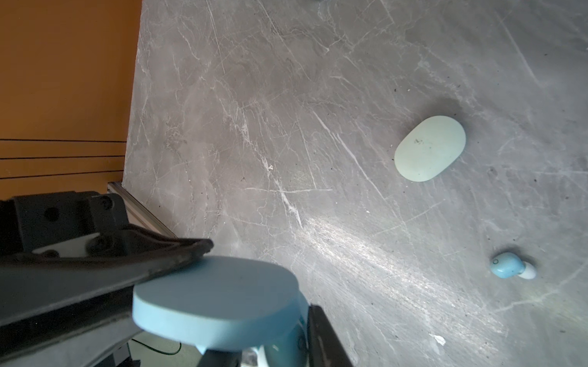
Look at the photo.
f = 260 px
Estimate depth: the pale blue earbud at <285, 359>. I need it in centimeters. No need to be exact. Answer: Roughly 10 cm.
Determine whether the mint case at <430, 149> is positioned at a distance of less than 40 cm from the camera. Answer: yes
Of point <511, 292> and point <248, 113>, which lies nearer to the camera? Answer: Point <511, 292>, by the look of it.
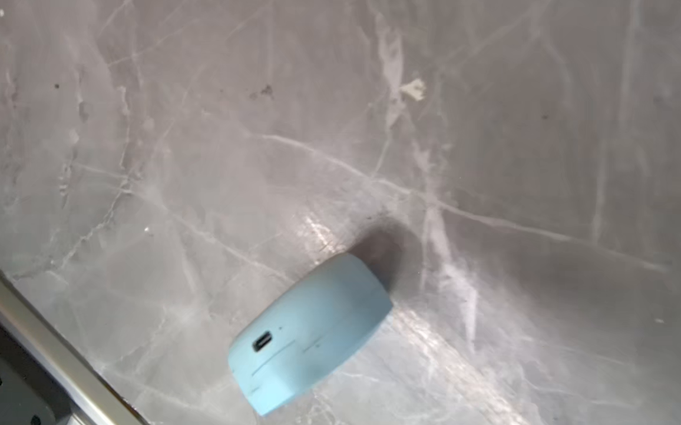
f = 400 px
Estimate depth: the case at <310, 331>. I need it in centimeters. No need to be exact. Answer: Roughly 11 cm.
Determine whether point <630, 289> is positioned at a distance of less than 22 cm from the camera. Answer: yes
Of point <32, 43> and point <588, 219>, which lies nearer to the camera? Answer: Point <588, 219>, by the look of it.
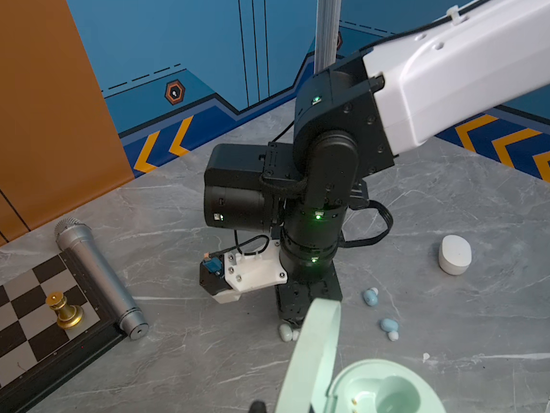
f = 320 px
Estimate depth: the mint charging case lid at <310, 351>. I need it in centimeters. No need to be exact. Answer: Roughly 9 cm.
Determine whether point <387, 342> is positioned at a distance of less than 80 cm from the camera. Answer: yes
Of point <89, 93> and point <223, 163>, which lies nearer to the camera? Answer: Point <223, 163>, by the look of it.
